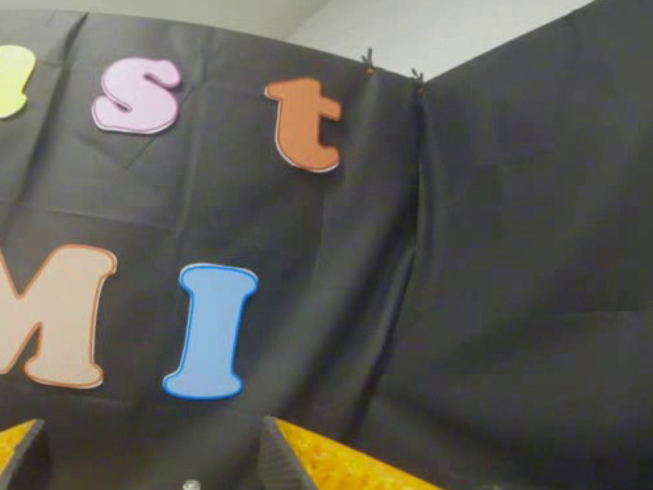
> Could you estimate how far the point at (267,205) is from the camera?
91.9 centimeters
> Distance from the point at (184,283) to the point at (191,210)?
17.1 centimeters
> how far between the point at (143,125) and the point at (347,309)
64.4 centimeters
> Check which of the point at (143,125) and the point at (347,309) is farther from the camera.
the point at (347,309)
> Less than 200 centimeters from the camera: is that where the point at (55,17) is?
yep
